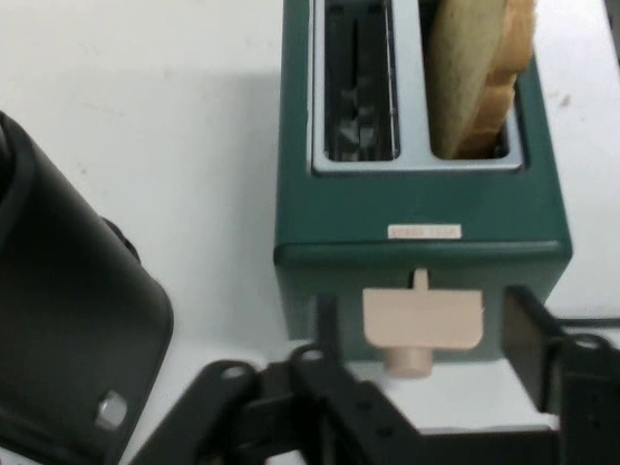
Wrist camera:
Q: Straight-line distance, the white worktop at (107, 108) to the spot at pixel (581, 361)? [centimeters] Tell me briefly.
A: I'd say 46.4 centimeters.
Q: Say how much deeper the spot at pixel (123, 207) sits than the spot at pixel (427, 262). [centimeters] Tell me briefly.
A: Looks like 20.1 centimeters.
Q: How far away from the viewer does the white worktop at (107, 108) sit? [centimeters] Tell me briefly.
A: 53.1 centimeters or so.
Q: Would you say the spot at pixel (47, 96) lies more than 24 centimeters from where the camera is? Write 1 for yes and 0 for no.
A: 1
Q: Report the point-to-point distance between the spot at pixel (47, 96) and the spot at pixel (427, 262). [centimeters] Tell me briefly.
A: Just about 38.2 centimeters.
Q: I want to know how far the spot at pixel (123, 207) is from the spot at pixel (564, 157). [centimeters] Tell me briefly.
A: Close to 31.9 centimeters.
Q: Which has the larger depth value, the spot at pixel (581, 361) or the spot at pixel (30, 144)? Tell me briefly.
A: Looks like the spot at pixel (30, 144).
Q: The spot at pixel (93, 107) — depth? [centimeters] Tell me briefly.
A: 53.2 centimeters.
